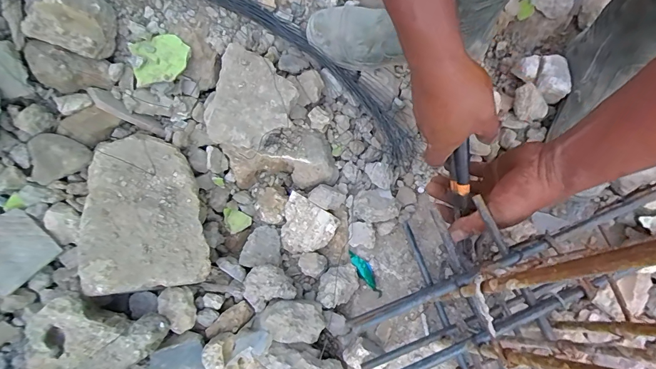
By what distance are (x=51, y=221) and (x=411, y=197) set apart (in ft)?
1.588

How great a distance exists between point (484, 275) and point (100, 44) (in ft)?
1.655

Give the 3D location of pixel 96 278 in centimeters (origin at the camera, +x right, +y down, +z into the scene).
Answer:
(-26.1, 10.5, 40.3)

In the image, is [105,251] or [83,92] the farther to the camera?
[83,92]

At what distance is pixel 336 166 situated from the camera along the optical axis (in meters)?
0.542

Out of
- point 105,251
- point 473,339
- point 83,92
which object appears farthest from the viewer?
point 83,92

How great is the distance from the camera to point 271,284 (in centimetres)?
45.5

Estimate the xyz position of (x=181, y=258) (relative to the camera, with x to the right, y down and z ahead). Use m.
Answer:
(-0.176, 0.089, 0.430)

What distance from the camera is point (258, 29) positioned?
1.720ft

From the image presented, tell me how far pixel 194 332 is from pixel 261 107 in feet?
0.974

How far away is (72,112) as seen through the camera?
45.6 centimetres

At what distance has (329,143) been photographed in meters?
0.550

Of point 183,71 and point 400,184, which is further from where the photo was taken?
point 400,184

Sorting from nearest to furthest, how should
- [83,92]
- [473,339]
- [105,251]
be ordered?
[473,339] < [105,251] < [83,92]

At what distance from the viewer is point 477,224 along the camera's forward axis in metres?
0.390

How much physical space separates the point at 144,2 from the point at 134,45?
6.3cm

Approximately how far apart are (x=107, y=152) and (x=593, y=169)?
53.2cm

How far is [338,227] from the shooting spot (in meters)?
0.528

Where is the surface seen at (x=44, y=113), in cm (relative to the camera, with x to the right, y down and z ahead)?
(-34.8, -8.7, 43.9)

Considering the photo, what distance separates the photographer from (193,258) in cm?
43.5

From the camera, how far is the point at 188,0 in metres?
0.501

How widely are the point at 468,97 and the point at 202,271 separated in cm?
35.4
